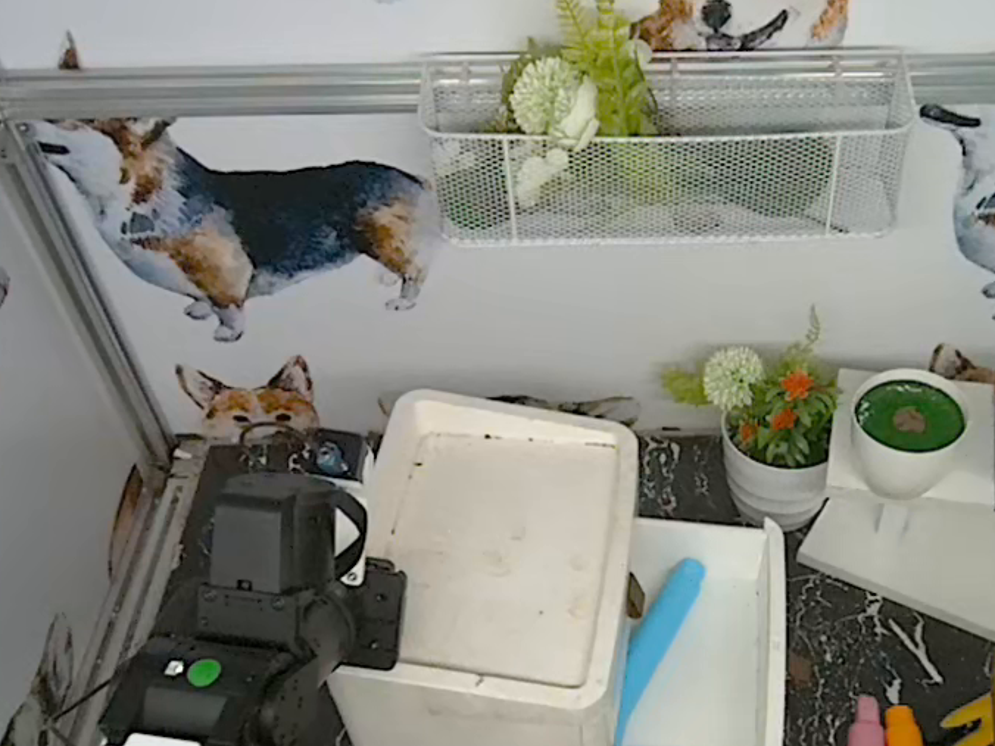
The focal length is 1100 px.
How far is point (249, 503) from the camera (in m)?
0.559
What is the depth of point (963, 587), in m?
1.066
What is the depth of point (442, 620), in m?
0.791
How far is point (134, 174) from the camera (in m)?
1.017
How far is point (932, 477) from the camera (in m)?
0.955
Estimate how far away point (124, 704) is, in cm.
51.2
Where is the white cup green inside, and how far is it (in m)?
(907, 427), 0.925 m
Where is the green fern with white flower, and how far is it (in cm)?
(555, 111), 83.5 cm
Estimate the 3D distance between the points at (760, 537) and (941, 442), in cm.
17.5
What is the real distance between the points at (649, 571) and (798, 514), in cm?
20.2
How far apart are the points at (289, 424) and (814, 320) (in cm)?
61.1
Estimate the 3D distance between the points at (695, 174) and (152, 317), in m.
0.609
